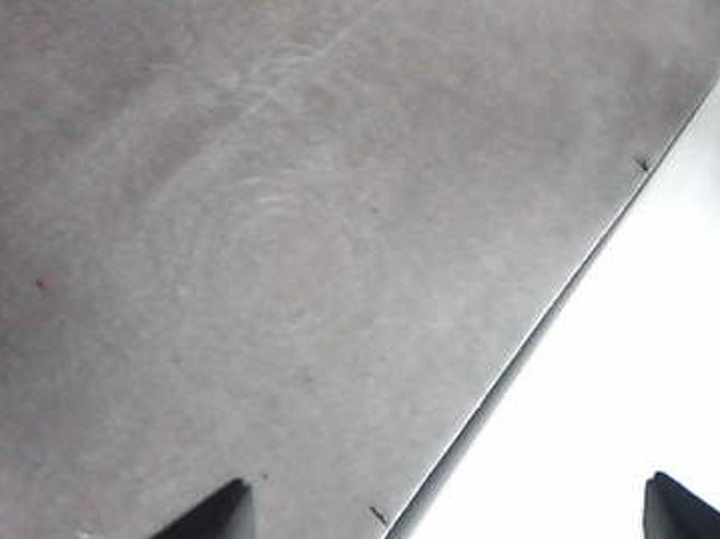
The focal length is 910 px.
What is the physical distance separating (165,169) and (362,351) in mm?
97

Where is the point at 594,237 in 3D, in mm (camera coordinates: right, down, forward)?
(107, -15, 409)

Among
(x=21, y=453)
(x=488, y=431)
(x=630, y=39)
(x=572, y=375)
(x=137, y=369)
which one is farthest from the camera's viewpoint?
(x=630, y=39)

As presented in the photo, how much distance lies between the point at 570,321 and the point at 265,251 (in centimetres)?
13.9

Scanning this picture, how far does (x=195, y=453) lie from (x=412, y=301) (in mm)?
102

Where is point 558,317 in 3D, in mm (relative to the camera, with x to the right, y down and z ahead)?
(86, 21, 388)

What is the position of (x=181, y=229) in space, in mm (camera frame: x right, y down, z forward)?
(-62, -14, 329)

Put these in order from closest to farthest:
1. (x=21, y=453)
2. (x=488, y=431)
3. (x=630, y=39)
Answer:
(x=21, y=453) → (x=488, y=431) → (x=630, y=39)

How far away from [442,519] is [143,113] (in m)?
0.184

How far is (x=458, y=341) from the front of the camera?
1.196 ft

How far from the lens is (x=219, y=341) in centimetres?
32.4

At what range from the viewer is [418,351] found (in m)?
0.356

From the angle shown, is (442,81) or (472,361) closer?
(472,361)

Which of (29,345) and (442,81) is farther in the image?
(442,81)

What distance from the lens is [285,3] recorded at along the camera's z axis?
37.1 centimetres

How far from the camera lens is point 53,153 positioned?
0.317m

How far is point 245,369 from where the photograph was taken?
32.5 cm

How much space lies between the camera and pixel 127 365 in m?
0.309

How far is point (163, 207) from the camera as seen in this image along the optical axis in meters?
0.328

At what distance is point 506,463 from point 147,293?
0.153 meters

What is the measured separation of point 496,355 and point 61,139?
18.2 cm

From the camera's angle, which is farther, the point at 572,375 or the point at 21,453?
the point at 572,375

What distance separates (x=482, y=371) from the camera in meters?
0.366
